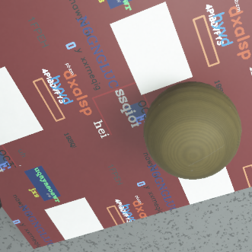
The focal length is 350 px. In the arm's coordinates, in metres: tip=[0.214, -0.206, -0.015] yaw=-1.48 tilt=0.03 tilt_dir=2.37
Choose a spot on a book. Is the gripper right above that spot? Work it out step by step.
Book: at (112, 58)
Where the gripper would land: (173, 139)
Error right in the image: about -0.027 m
Error up in the image: about 0.019 m
Image right, in the arm's axes = (cos(yaw), sin(yaw)) = (cos(-1.48), sin(-1.48)) = (0.091, -0.996)
Image up, in the arm's axes = (-sin(yaw), cos(yaw)) = (0.996, 0.091)
Move = error right * image right + error up * image up = -0.027 * (0.091, -0.996) + 0.019 * (0.996, 0.091) = (0.016, 0.029) m
Goal = tip + move = (0.214, -0.206) + (0.016, 0.029) = (0.230, -0.177) m
Distance to move = sqrt(0.016^2 + 0.029^2) = 0.033 m
Lined up (within 0.02 m)? 0.033 >= 0.02, so no
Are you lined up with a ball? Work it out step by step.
Ball: at (192, 130)
Where the gripper would land: (173, 139)
Error right in the image: about 0.006 m
Error up in the image: about 0.004 m
Image right, in the arm's axes = (cos(yaw), sin(yaw)) = (cos(-1.48), sin(-1.48)) = (0.091, -0.996)
Image up, in the arm's axes = (-sin(yaw), cos(yaw)) = (0.996, 0.091)
Move = error right * image right + error up * image up = 0.006 * (0.091, -0.996) + 0.004 * (0.996, 0.091) = (0.005, -0.006) m
Goal = tip + move = (0.214, -0.206) + (0.005, -0.006) = (0.219, -0.212) m
Distance to move = sqrt(0.005^2 + (-0.006)^2) = 0.008 m
Lined up (within 0.02 m)? 0.008 < 0.02, so yes
